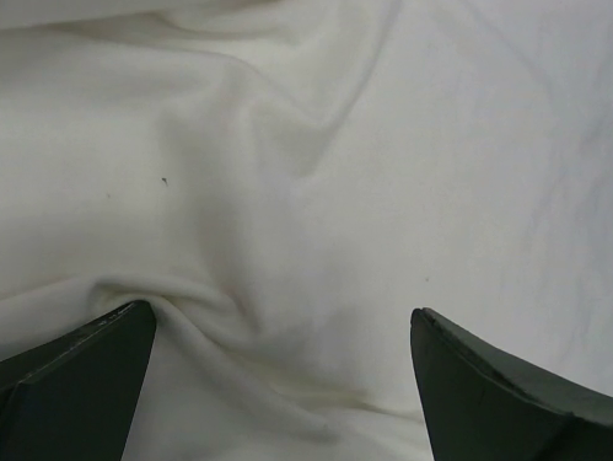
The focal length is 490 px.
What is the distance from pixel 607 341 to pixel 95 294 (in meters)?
0.274

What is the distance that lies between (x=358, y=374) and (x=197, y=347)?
0.221 feet

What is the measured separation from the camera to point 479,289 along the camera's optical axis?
8.84 inches

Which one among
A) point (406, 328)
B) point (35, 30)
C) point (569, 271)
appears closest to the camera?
point (35, 30)

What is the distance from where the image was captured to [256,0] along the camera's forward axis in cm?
17.6

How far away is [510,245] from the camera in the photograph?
0.236 meters

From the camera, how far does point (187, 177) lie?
160 mm

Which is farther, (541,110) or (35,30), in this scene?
(541,110)

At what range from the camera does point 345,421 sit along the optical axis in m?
0.184

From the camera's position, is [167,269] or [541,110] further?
[541,110]

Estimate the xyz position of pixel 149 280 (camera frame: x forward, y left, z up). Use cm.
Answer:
(15.1, 5.0, -1.6)

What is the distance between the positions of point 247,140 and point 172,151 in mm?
27

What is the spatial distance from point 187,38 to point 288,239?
0.248 feet

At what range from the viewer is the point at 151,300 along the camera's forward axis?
15.1 cm

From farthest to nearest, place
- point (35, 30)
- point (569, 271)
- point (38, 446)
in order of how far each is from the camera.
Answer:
point (569, 271) → point (35, 30) → point (38, 446)

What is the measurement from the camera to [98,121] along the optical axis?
14.7 centimetres

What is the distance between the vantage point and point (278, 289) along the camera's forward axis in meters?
0.174

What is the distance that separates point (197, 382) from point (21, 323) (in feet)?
0.184

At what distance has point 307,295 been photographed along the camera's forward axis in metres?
0.180

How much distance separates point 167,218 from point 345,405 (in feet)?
0.323

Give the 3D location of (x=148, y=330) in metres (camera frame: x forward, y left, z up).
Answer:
(0.145, 0.049, -0.031)

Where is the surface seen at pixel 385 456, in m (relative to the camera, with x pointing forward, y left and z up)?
(0.193, -0.032, -0.093)

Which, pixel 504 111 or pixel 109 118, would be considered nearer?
pixel 109 118
